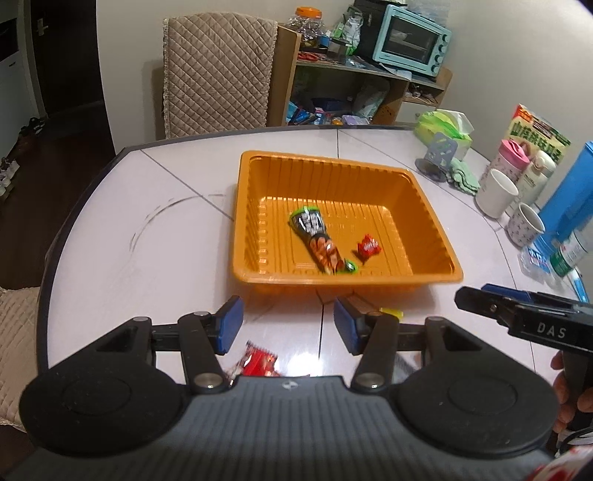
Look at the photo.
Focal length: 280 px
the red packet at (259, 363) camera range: 233 millimeters.
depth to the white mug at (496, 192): 463 millimeters.
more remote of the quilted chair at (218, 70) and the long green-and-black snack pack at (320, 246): The quilted chair.
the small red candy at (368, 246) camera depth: 362 millimeters.
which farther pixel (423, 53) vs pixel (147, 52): Pixel (423, 53).
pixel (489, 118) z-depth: 1004 millimeters.
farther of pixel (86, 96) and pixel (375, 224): Pixel (86, 96).
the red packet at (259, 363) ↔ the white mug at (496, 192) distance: 561 millimeters.
